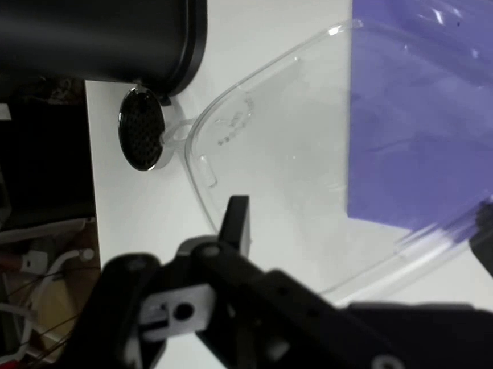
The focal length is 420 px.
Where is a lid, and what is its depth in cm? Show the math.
Position in the image: (368, 153)
Endpoints: (296, 48), (451, 254)
Apparent size = √((451 − 296)² + (254 − 48)²) = 258 px
Physical size ≈ 19.8 cm
Depth = focal length × physical size ÷ apparent size = 420 × 19.8 ÷ 258 = 32.2 cm
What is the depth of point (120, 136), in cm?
48.6
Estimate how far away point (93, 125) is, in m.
0.600
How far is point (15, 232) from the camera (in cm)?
173.9
